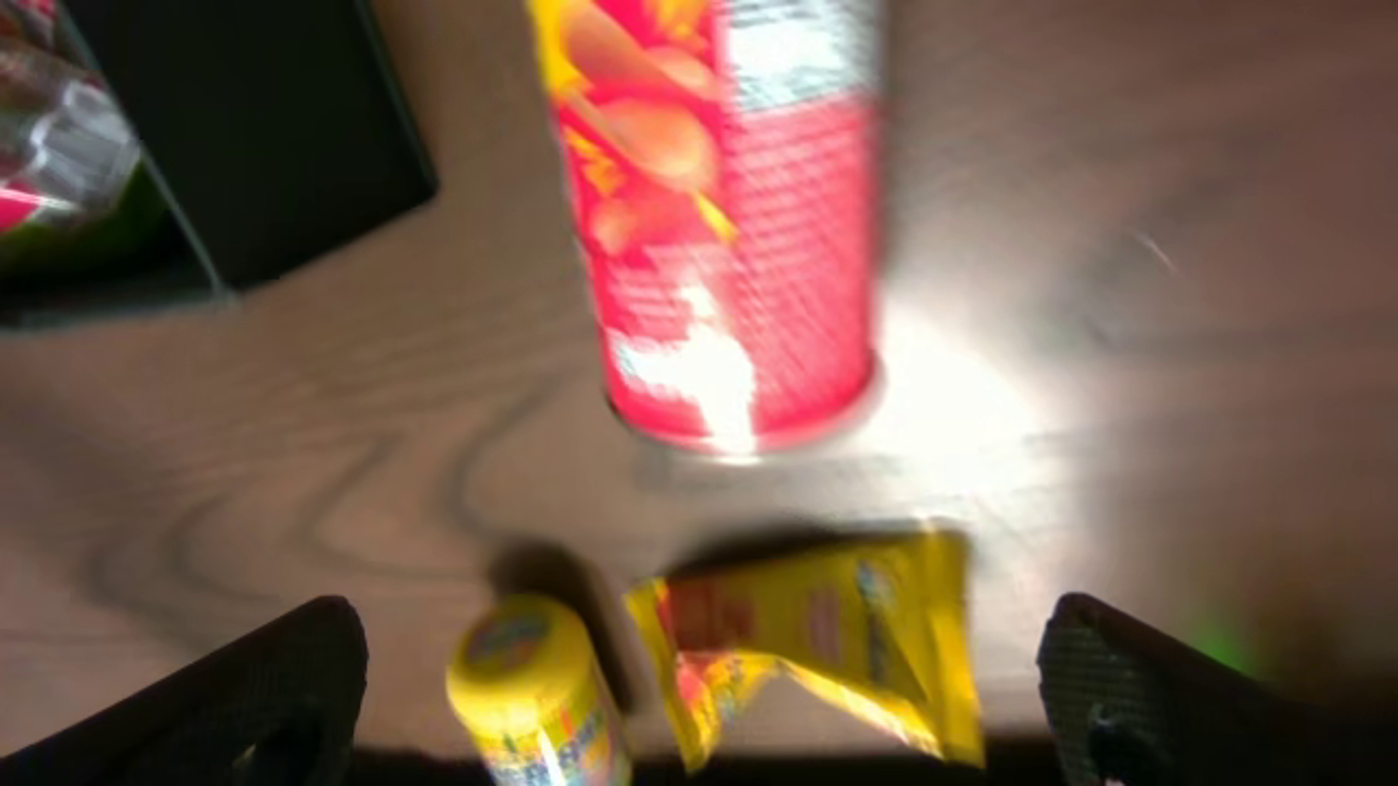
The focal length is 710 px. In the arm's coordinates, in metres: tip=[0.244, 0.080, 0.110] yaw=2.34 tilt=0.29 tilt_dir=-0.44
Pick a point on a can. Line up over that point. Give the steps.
Can: at (721, 219)
Where the gripper would land: (772, 419)
Offset right in the image ≈ -0.010 m
Offset up in the image ≈ 0.042 m
Image right, in the arm's axes = (cos(yaw), sin(yaw)) = (cos(2.34), sin(2.34)) = (-0.696, 0.718)
Image up, in the arm's axes = (-sin(yaw), cos(yaw)) = (-0.718, -0.696)
Move = offset right × image right + offset up × image up = -0.010 × (-0.696, 0.718) + 0.042 × (-0.718, -0.696) = (-0.023, -0.036) m
Goal = tip + move = (0.244, 0.080) + (-0.023, -0.036) = (0.221, 0.044) m
Distance to move = √((-0.023)² + (-0.036)²) = 0.043 m
Lined up already (within 0.02 m)? 0.043 ≥ 0.02, so no
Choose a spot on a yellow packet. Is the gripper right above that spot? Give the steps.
Yellow packet: at (820, 642)
Where the gripper would land: (772, 419)
Offset right in the image ≈ 0.016 m
Offset up in the image ≈ -0.102 m
Image right, in the arm's axes = (cos(yaw), sin(yaw)) = (cos(2.34), sin(2.34)) = (-0.696, 0.718)
Image up, in the arm's axes = (-sin(yaw), cos(yaw)) = (-0.718, -0.696)
Move = offset right × image right + offset up × image up = 0.016 × (-0.696, 0.718) + (-0.102) × (-0.718, -0.696) = (0.062, 0.082) m
Goal = tip + move = (0.244, 0.080) + (0.062, 0.082) = (0.306, 0.162) m
Distance to move = √(0.062² + 0.082²) = 0.103 m
Lined up (within 0.02 m)? 0.103 ≥ 0.02, so no
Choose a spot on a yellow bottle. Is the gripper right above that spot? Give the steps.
Yellow bottle: at (536, 699)
Where the gripper would land: (772, 419)
Offset right in the image ≈ -0.081 m
Offset up in the image ≈ -0.150 m
Image right, in the arm's axes = (cos(yaw), sin(yaw)) = (cos(2.34), sin(2.34)) = (-0.696, 0.718)
Image up, in the arm's axes = (-sin(yaw), cos(yaw)) = (-0.718, -0.696)
Move = offset right × image right + offset up × image up = -0.081 × (-0.696, 0.718) + (-0.150) × (-0.718, -0.696) = (0.164, 0.046) m
Goal = tip + move = (0.244, 0.080) + (0.164, 0.046) = (0.408, 0.126) m
Distance to move = √(0.164² + 0.046²) = 0.170 m
Lined up (within 0.02 m)? 0.170 ≥ 0.02, so no
